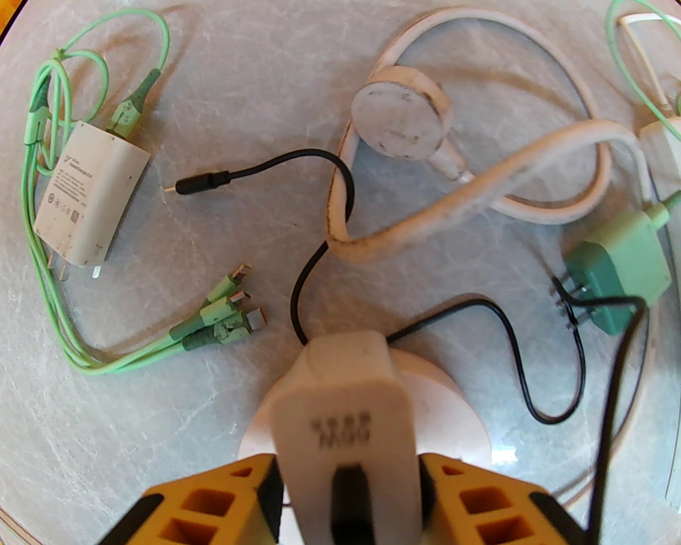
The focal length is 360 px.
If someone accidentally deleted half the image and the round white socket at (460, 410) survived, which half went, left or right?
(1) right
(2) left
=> (2)
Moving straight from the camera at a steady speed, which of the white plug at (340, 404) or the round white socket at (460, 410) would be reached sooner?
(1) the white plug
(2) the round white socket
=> (1)
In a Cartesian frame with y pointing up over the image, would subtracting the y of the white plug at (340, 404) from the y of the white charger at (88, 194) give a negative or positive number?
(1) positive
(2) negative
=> (1)
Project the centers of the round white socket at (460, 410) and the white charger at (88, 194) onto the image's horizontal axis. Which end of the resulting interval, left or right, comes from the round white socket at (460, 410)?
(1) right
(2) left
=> (1)
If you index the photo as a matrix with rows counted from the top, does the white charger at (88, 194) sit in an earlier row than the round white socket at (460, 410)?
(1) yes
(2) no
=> (1)
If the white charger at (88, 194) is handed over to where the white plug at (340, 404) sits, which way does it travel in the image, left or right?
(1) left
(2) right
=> (2)
